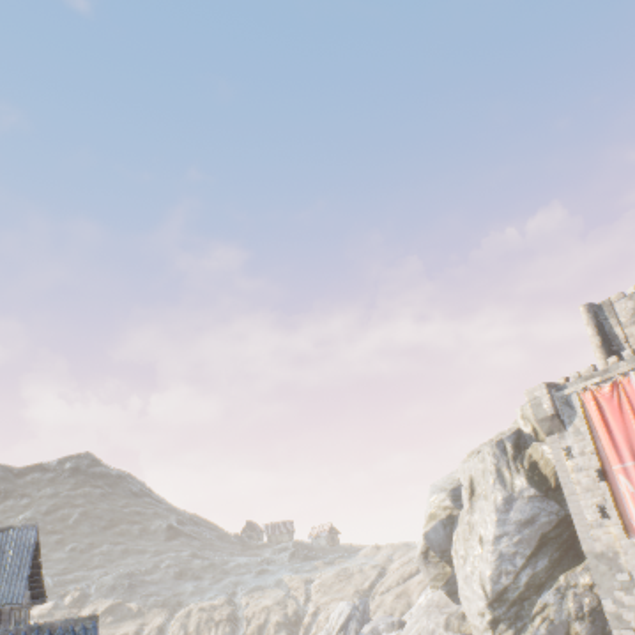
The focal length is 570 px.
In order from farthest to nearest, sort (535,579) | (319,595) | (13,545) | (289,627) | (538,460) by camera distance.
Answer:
(319,595) > (289,627) > (538,460) > (535,579) > (13,545)

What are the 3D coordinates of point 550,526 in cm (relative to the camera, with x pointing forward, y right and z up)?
(3512, 1382, -1277)

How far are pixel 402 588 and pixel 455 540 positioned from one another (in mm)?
27723

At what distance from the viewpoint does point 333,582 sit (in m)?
77.2

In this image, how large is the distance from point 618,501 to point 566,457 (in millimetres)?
3519

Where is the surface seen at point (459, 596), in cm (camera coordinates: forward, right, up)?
(4381, 1061, -2170)

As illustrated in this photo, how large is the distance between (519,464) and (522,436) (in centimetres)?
285

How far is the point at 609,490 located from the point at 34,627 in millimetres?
30122

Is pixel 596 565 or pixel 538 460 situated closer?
pixel 596 565

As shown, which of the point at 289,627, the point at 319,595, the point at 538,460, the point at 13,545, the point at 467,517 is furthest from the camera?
the point at 319,595

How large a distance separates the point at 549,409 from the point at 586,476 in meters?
4.06

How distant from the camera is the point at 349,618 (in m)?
52.5

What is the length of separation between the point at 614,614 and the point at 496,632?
7.88 metres

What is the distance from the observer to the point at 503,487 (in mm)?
37663

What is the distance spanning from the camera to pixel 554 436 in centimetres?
3425

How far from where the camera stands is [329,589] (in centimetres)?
7484

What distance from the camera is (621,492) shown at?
1208 inches

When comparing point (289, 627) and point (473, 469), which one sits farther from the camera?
point (289, 627)

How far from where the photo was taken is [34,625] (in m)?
8.67

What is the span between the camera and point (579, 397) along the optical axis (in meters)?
33.1

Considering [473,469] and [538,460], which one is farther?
[473,469]

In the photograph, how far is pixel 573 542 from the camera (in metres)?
35.1

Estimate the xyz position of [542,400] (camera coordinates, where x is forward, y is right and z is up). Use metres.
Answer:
(34.60, 12.95, -5.09)
